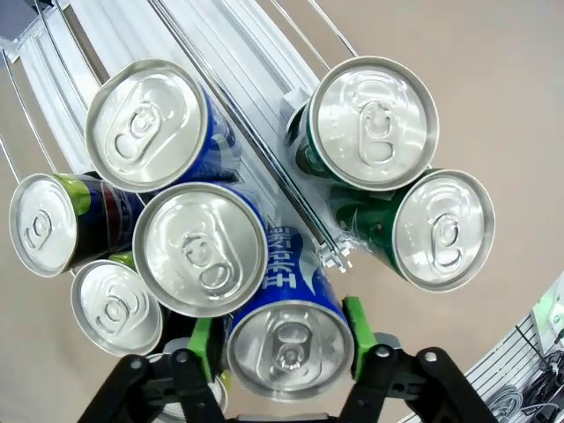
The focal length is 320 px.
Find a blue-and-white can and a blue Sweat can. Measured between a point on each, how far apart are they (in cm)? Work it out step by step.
Blue-and-white can: pixel (157, 134), depth ≈ 11.0 cm
Blue Sweat can: pixel (291, 344), depth ≈ 11.0 cm
Gap in the image plane ≈ 9.2 cm
Depth gap = 11.0 - 11.0 = 0.0 cm
Straight-line distance = √(gap in the image plane² + depth gap²) = √(9.2² + 0.0²) = 9.2 cm
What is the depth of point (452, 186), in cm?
11.8
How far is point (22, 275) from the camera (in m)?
0.250
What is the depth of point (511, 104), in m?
0.256
